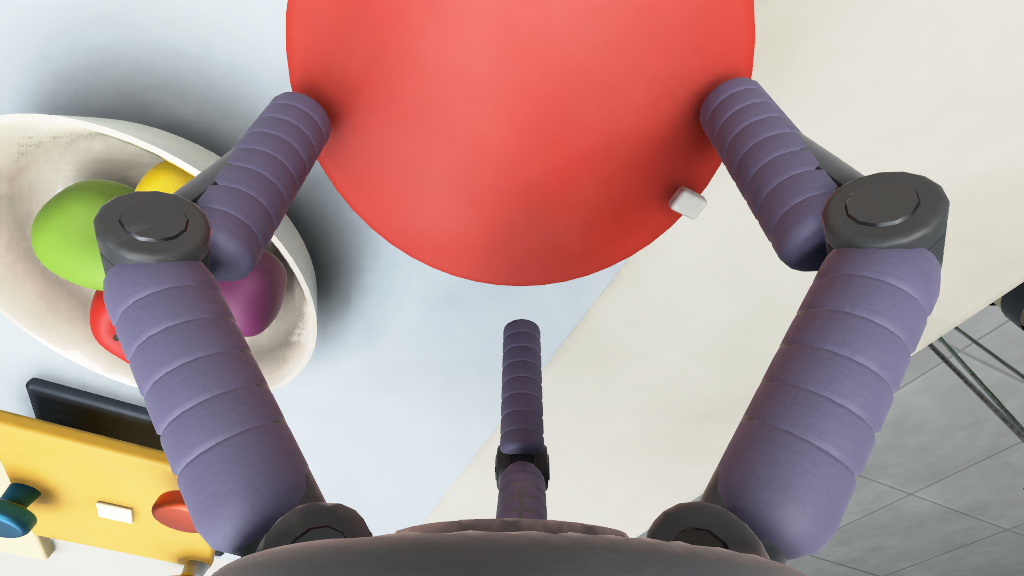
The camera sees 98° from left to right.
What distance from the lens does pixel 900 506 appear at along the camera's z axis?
185.2 centimetres

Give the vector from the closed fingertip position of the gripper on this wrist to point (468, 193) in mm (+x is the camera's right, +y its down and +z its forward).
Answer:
(-13, -3, -5)

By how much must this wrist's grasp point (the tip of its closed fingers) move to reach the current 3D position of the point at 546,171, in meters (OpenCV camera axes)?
(0.008, -0.007, -0.010)

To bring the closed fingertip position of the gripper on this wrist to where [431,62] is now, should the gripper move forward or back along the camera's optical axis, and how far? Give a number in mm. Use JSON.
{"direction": "back", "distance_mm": 25}

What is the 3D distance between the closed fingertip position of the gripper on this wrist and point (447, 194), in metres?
0.020

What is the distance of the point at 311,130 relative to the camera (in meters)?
0.098

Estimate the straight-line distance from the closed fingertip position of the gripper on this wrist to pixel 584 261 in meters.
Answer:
0.026

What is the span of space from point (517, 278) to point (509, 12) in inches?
2.80

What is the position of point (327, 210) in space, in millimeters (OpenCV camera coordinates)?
(-88, -37, 215)

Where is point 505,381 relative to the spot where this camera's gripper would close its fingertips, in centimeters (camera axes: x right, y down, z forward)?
(-0.4, 5.5, 2.4)

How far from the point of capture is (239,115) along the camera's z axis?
0.189 metres

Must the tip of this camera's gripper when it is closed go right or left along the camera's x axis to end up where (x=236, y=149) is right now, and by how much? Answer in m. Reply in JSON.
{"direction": "left", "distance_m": 0.054}

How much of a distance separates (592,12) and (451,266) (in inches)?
2.99

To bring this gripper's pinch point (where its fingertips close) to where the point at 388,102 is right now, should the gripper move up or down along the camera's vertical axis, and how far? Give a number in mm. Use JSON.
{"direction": "up", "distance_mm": 22}

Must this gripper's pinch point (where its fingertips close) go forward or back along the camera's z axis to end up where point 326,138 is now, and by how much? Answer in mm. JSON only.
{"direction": "back", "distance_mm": 22}

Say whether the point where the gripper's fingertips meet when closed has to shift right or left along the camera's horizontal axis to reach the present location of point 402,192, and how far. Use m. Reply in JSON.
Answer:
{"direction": "left", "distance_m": 0.031}

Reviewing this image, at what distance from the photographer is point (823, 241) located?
0.232ft

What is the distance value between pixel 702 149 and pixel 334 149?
9.4 centimetres

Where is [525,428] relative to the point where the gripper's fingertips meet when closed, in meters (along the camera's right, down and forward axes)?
(0.003, 0.067, 0.012)

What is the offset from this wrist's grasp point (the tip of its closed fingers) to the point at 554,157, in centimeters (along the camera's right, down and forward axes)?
(1.0, -1.0, -1.2)
